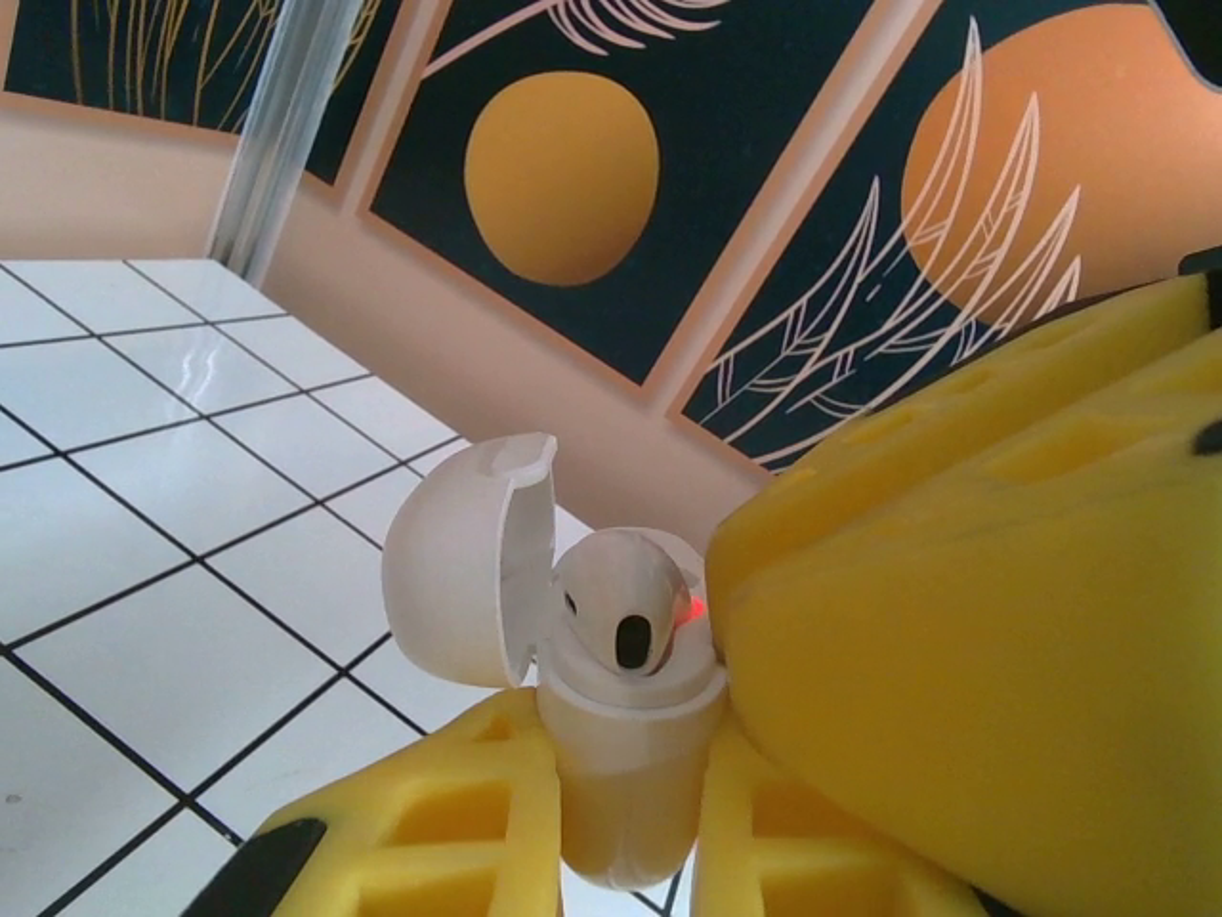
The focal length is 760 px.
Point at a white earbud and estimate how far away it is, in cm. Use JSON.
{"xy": [625, 597], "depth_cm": 7.5}
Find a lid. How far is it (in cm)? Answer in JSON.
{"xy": [468, 554], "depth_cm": 7.3}
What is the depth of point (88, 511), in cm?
38.8
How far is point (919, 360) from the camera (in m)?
0.604
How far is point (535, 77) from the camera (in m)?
0.634
